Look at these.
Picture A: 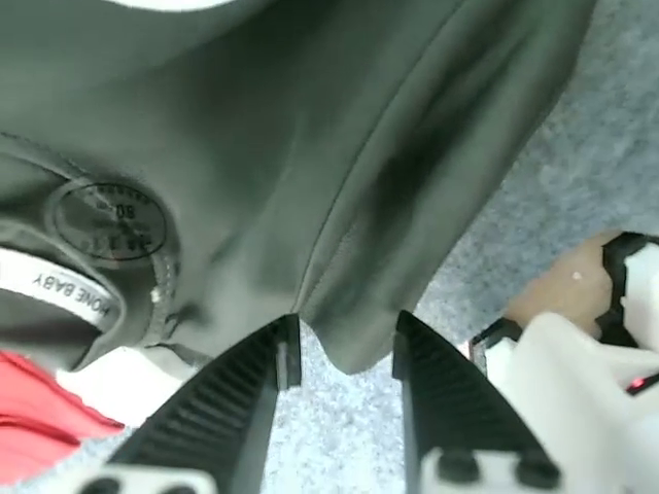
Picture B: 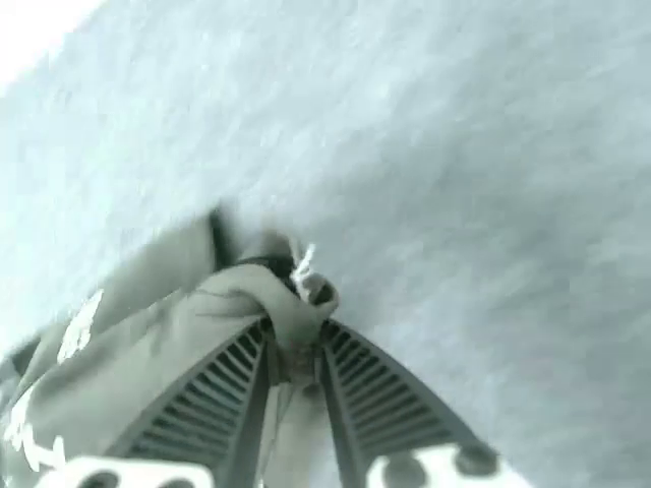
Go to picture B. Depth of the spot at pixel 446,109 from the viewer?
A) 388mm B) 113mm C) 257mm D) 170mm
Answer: C)
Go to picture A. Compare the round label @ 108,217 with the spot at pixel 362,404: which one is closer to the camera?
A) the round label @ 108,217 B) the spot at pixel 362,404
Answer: A)
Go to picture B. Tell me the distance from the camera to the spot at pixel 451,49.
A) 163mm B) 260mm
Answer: B)
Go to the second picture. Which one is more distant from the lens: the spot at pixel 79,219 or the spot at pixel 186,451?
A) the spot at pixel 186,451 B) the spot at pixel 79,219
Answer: B)
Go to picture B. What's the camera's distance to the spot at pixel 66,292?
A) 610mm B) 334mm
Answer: B)
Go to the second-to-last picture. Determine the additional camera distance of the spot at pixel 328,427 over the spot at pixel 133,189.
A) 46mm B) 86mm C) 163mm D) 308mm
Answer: A)
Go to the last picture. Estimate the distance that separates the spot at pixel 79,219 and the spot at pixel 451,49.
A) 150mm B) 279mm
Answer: B)
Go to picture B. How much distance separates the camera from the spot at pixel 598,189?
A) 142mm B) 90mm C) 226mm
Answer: C)
